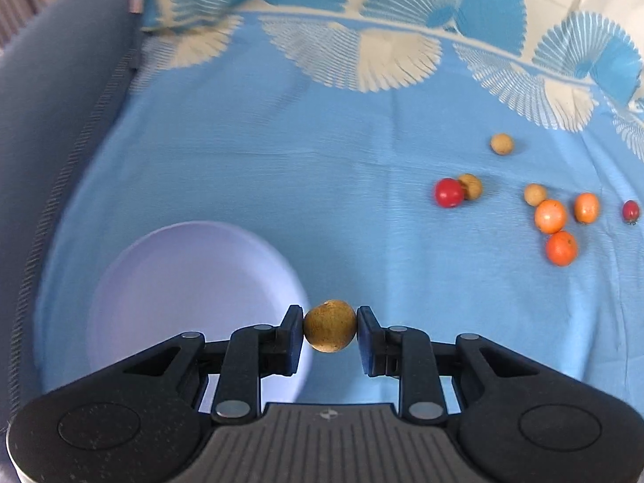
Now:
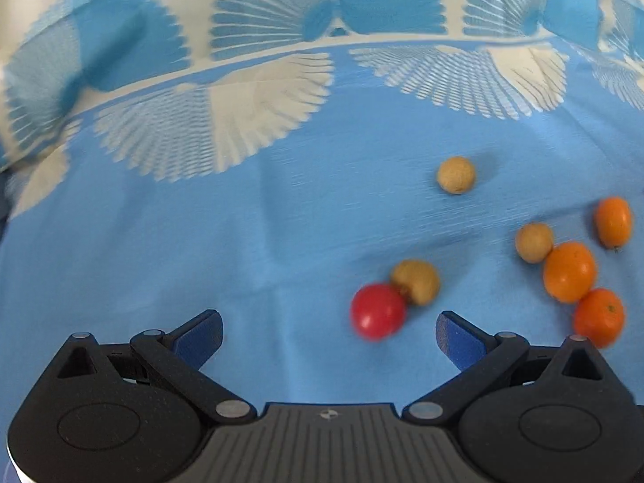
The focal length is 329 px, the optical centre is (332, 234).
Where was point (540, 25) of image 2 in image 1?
[588, 74]
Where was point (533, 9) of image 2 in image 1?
[587, 61]
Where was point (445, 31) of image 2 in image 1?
[520, 54]
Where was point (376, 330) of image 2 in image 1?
[447, 201]
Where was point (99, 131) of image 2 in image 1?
[268, 31]
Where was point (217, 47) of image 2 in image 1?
[366, 7]
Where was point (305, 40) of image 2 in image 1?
[426, 26]
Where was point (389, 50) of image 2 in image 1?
[479, 54]
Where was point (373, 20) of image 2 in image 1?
[475, 30]
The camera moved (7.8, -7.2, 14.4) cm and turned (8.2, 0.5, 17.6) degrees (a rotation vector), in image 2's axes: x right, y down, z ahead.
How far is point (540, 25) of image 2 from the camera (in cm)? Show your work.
Same point in image 1: (588, 74)
Lens distortion: too large to triangulate
Estimated depth ≈ 32.0 cm
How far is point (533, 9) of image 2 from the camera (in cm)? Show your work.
Same point in image 1: (587, 61)
Lens distortion: too large to triangulate
Estimated depth ≈ 30.3 cm
